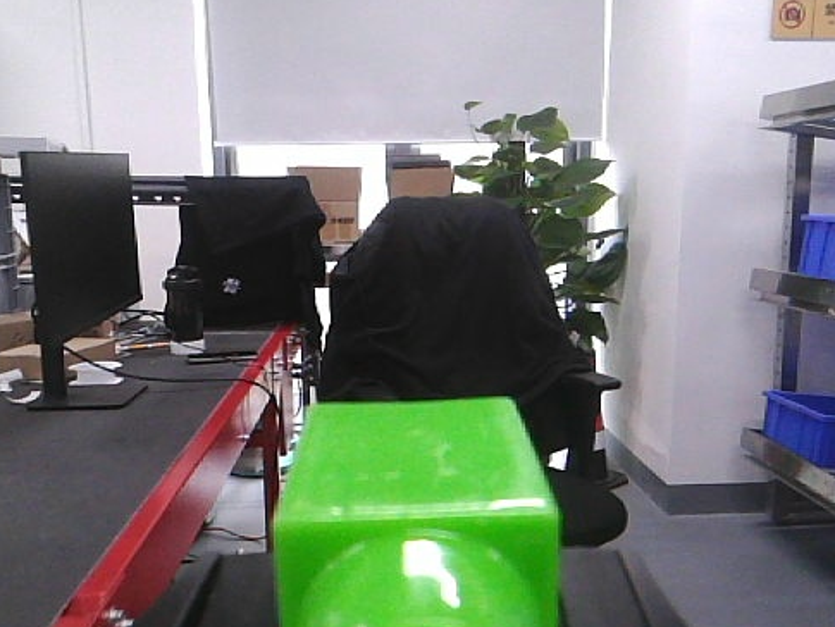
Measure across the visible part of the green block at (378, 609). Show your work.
Actual size: about 2.9 cm
Endpoints: (281, 612), (556, 605)
Size in the image = sqrt((556 - 281)^2 + (612 - 605)^2) = 275 px
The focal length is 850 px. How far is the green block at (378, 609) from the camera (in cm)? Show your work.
Distance from the camera = focal length * actual size / size in the image = 850 * 2.9 / 275 = 9.0 cm
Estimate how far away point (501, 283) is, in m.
2.21
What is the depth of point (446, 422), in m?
0.11
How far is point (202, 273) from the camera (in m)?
2.42
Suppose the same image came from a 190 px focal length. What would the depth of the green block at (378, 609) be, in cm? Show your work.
Distance from the camera = focal length * actual size / size in the image = 190 * 2.9 / 275 = 2.0 cm
